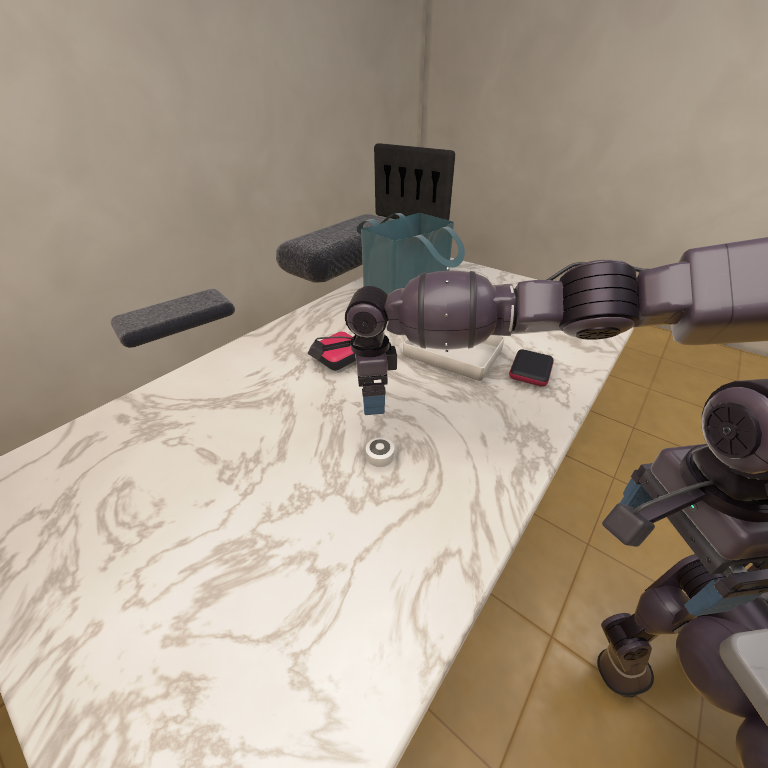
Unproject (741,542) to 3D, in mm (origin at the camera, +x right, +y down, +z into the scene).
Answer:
(270, 120, 287)

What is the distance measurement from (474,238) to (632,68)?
1.322 m

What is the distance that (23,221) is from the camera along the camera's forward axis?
1.409 metres

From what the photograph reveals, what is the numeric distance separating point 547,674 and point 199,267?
223.2 cm

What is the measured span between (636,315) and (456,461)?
0.427 meters

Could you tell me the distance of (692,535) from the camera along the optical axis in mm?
329

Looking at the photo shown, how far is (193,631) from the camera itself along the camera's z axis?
1.826 ft

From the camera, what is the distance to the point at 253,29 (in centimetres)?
176.4

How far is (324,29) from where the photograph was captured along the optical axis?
2030mm

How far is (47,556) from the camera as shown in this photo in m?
0.646

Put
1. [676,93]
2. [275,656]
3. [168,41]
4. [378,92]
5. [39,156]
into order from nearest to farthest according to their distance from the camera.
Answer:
[275,656], [39,156], [168,41], [676,93], [378,92]

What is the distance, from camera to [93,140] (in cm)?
147.5

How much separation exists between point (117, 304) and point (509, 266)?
2.649m

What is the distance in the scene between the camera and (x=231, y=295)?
220.5 cm

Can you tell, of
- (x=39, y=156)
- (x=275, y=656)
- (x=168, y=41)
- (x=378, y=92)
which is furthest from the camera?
(x=378, y=92)

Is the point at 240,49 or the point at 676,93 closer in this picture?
the point at 240,49

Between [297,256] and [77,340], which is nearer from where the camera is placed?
[297,256]

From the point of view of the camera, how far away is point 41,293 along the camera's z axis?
1.529 metres

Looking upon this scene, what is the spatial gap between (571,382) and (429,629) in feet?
2.344

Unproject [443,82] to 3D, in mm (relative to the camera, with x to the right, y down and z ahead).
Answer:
(420, -2127, 2683)

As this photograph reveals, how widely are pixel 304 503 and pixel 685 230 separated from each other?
273.5 centimetres

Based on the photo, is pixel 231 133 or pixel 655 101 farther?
pixel 655 101

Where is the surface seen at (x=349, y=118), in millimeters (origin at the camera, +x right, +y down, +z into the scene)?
(-216, -1660, 2377)
